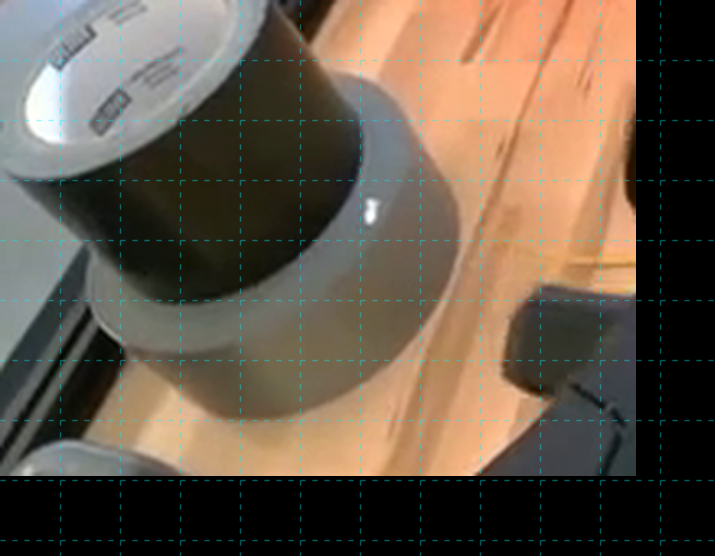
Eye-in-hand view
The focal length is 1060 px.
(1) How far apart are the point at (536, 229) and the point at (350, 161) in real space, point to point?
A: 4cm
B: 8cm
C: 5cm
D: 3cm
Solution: B: 8cm
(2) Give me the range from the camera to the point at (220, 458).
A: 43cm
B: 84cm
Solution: A: 43cm
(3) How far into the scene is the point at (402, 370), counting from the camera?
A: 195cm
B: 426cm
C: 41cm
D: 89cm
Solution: C: 41cm
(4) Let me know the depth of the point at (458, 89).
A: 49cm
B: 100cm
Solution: A: 49cm
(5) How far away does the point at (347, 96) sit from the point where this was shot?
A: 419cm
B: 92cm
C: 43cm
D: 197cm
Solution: C: 43cm
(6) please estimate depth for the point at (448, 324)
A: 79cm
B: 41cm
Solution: B: 41cm
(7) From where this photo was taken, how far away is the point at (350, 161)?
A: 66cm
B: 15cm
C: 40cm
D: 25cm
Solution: C: 40cm
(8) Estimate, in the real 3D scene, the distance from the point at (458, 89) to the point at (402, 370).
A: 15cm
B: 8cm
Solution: A: 15cm
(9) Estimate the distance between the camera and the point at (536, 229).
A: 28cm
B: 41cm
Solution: B: 41cm
